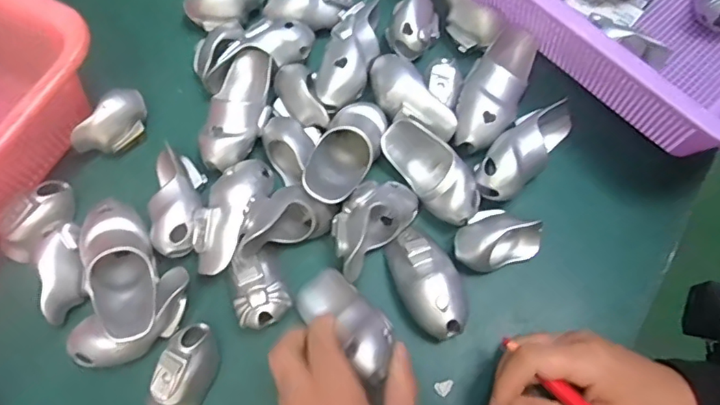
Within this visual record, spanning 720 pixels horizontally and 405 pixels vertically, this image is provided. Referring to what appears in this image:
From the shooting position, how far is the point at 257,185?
345 mm

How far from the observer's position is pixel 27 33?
0.344 meters

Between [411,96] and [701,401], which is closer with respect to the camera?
[701,401]

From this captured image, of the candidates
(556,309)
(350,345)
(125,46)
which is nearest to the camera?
(350,345)

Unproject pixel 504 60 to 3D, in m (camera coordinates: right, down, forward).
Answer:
(0.108, -0.106, 0.396)

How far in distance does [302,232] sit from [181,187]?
0.278ft

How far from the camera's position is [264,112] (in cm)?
37.8

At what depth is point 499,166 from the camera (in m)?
0.343

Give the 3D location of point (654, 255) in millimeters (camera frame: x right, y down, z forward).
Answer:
(200, 36, 359)

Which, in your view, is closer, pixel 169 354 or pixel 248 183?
pixel 169 354

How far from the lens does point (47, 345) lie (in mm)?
346

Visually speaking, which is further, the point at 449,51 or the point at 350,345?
the point at 449,51

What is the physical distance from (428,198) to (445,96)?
0.247 ft

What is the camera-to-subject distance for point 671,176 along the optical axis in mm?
375

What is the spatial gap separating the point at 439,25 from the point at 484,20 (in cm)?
3.4

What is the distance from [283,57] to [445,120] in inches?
4.93

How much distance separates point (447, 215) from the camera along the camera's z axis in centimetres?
34.7

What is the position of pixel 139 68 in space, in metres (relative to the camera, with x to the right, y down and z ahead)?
(-0.177, -0.107, 0.425)

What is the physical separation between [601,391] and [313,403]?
14.9 centimetres

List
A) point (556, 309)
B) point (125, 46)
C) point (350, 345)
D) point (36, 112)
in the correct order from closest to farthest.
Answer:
point (350, 345)
point (36, 112)
point (556, 309)
point (125, 46)

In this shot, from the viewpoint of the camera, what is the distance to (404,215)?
33.7cm

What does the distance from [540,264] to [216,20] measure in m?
0.300

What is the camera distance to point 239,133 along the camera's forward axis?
0.362 m
